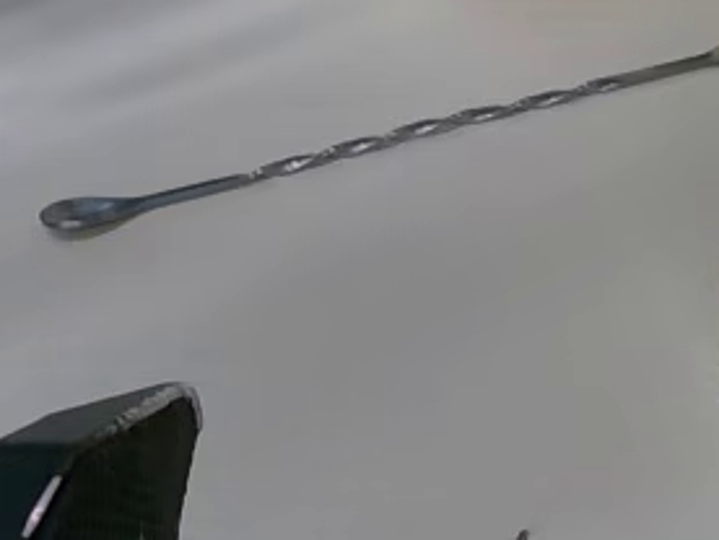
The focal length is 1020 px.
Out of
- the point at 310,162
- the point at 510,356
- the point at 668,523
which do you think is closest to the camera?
the point at 668,523

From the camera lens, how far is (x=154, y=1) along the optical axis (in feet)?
1.390

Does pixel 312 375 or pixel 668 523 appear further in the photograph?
pixel 312 375

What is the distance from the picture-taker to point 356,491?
0.776ft

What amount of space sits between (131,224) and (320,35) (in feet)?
0.381

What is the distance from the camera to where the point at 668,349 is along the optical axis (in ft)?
0.841

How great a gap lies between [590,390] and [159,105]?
193mm

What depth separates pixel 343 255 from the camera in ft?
0.973

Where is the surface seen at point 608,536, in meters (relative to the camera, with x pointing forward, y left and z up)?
(0.220, -0.055, -0.059)

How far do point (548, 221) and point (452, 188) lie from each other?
0.033 m

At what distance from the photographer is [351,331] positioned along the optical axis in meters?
0.274

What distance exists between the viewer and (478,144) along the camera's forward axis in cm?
32.8

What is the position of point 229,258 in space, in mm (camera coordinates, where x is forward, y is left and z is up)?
(302, 38, 3)

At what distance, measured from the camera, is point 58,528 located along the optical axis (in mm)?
70

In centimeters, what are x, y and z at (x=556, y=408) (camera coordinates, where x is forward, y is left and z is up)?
(24.8, -4.8, -3.4)

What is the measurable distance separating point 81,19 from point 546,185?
0.212 meters

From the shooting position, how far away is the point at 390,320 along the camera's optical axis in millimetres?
276

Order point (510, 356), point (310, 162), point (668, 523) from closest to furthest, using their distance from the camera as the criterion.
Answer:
point (668, 523), point (510, 356), point (310, 162)

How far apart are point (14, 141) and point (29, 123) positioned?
0.035ft

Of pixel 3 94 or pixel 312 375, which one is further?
pixel 3 94

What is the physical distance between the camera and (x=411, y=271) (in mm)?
288
